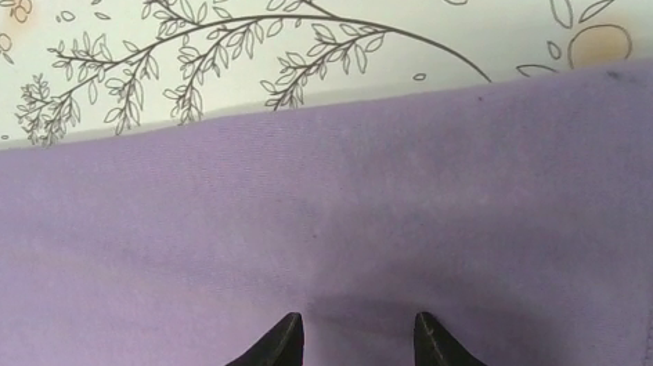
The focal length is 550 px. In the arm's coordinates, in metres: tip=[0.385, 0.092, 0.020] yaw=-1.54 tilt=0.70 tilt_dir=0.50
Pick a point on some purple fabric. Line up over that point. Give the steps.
Purple fabric: pixel (591, 221)
Where the gripper would land: (365, 318)
Offset right in the image: about 0.057 m
Offset up in the image: about 0.032 m
Image right, in the arm's axes = (cos(yaw), sin(yaw)) = (cos(-1.54), sin(-1.54)) = (0.031, -1.000)
Image up, in the arm's axes = (-sin(yaw), cos(yaw)) = (1.000, 0.031)
Move = offset right * image right + offset up * image up = 0.057 * (0.031, -1.000) + 0.032 * (1.000, 0.031) = (0.034, -0.056) m
Target = tip + move = (0.385, 0.092) + (0.034, -0.056) = (0.419, 0.036) m
Length of the move = sqrt(0.034^2 + (-0.056)^2) = 0.066 m
Lined up before the move (within 0.02 m)? 0.066 >= 0.02, so no
